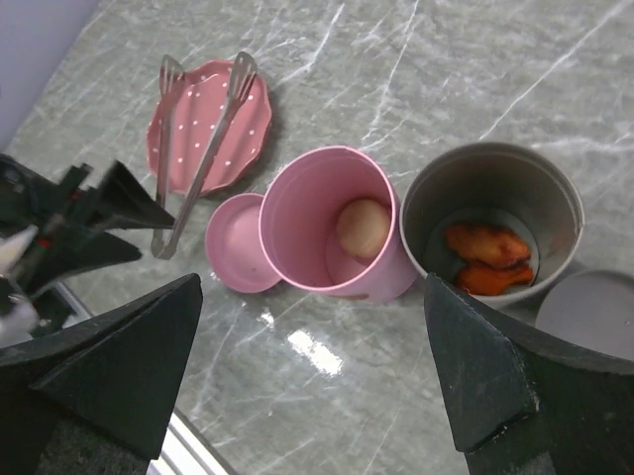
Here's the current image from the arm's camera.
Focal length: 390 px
The image puts the surface at [372, 257] at a depth of 39.1 cm.
Relative to the camera, the surface at [493, 363] sits at a depth of 8.7 cm.
The surface at [483, 275] has a depth from the camera of 34.9 cm.
The surface at [24, 439] lies at roughly 6.5 cm from the camera.
Of the two, the surface at [417, 216] and the surface at [92, 341], the one nearest the camera is the surface at [92, 341].
The camera depth at the surface at [90, 49] is 67.1 cm.
